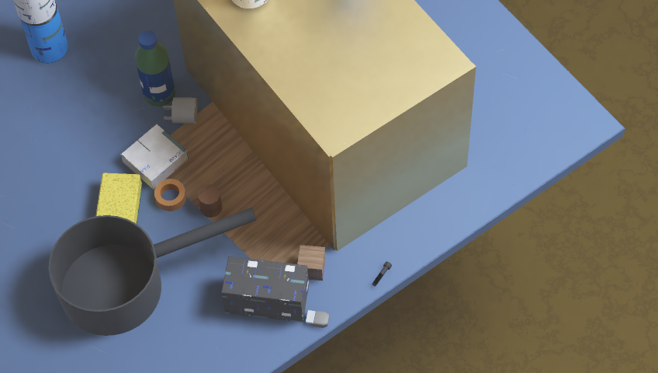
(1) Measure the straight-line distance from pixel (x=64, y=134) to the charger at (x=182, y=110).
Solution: 0.7 ft
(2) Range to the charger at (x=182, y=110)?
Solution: 9.3 ft
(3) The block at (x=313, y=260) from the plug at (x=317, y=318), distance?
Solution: 0.3 ft
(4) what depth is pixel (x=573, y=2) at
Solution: 13.2 ft
